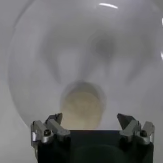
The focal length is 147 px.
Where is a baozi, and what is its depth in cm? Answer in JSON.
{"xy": [81, 106], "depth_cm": 29.5}
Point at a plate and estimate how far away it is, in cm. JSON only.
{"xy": [42, 57], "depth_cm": 27.6}
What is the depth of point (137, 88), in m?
0.310
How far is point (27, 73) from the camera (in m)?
0.278
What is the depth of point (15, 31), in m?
0.264
